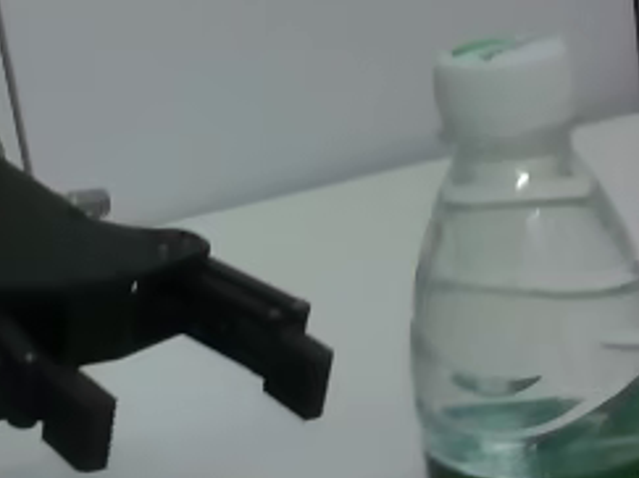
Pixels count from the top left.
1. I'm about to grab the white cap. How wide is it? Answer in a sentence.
The white cap measures 30 mm across.
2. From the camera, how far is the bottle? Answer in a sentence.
Measured from the camera, the bottle is 368 mm away.
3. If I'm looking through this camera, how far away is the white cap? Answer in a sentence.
The distance between the lens and the white cap is 356 mm.
